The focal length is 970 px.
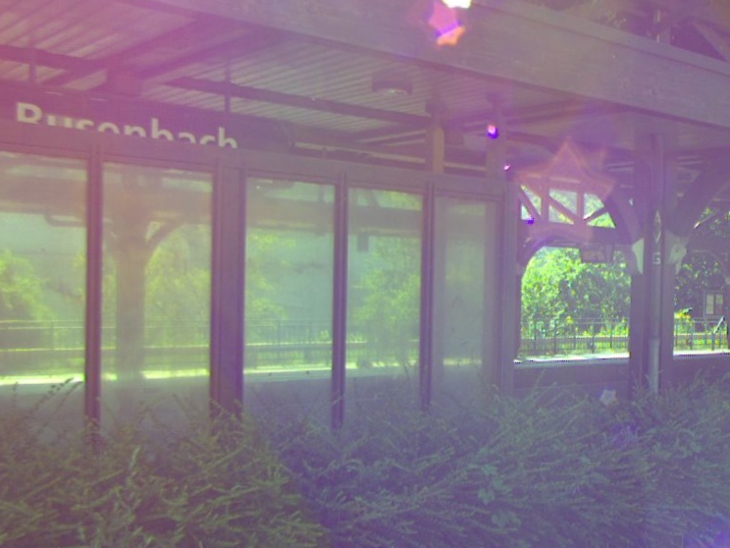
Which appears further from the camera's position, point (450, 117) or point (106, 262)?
point (450, 117)

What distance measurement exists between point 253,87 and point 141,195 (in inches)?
89.7

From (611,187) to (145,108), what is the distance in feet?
13.9

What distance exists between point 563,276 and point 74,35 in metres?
33.2

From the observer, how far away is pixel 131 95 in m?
6.49

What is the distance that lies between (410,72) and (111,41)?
161cm

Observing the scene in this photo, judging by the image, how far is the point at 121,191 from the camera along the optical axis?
4.88m

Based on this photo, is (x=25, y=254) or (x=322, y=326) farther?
(x=322, y=326)

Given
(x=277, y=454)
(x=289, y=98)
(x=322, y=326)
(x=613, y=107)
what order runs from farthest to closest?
(x=277, y=454) > (x=289, y=98) > (x=613, y=107) > (x=322, y=326)

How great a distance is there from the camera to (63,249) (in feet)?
15.6

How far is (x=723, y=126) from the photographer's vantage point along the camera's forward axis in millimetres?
6783

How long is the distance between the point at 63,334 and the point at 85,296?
19 cm

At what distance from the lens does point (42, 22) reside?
5315 mm

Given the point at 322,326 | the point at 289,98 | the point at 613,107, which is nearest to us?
the point at 322,326

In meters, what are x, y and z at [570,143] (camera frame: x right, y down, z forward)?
(1.79, -1.10, 8.35)

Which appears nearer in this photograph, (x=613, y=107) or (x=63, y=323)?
(x=63, y=323)

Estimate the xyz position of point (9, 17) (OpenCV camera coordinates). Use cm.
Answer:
(-170, -121, 530)

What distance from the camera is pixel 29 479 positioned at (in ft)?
36.2

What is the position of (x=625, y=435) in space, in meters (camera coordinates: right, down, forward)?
(1.42, 0.85, 5.18)

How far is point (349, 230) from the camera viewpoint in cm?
557

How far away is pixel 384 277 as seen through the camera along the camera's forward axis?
5.64 m

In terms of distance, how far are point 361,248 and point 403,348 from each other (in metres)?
0.63

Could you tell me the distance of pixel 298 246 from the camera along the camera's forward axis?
538 centimetres
